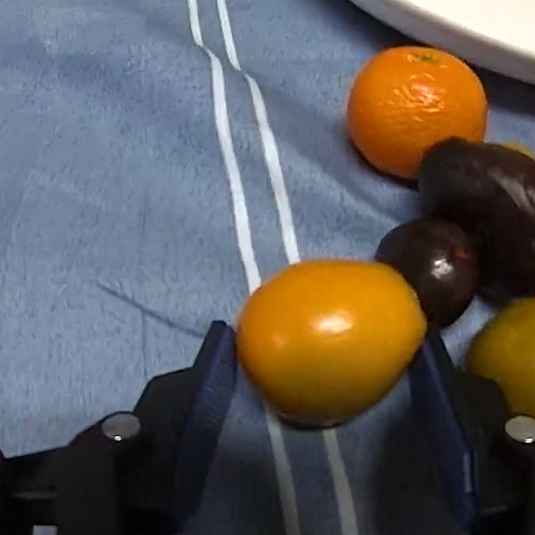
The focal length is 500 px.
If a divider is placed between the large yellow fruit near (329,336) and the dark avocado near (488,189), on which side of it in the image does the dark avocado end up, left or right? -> right
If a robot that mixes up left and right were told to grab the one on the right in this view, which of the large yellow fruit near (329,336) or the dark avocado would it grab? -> the large yellow fruit
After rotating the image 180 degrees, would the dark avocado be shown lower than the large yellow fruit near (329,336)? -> yes
